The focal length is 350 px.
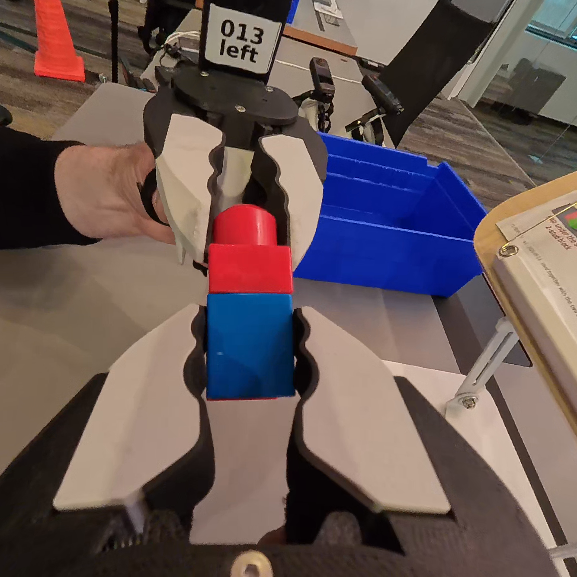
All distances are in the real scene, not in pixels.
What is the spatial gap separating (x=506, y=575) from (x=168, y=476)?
0.191 ft

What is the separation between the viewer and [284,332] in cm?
12.5

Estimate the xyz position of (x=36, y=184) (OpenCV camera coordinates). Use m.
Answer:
(-0.208, -0.083, 0.276)

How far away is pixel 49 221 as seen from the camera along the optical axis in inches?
11.30

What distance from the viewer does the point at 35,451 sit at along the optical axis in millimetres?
62

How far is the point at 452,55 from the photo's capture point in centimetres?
117.7

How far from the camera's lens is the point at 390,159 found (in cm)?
58.3

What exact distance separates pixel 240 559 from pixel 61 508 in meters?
0.034

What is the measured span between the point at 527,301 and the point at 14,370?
384 mm

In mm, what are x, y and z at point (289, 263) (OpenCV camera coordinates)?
(-1, -8, 134)

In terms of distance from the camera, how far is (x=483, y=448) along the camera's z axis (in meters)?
0.355

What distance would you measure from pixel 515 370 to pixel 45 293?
0.556m

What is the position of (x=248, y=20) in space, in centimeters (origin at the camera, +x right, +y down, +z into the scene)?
(-2.4, -14.0, 20.5)

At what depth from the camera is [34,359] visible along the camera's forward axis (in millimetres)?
273

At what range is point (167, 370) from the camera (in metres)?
0.089

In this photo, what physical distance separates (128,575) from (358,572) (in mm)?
33

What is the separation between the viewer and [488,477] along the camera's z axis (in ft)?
0.225
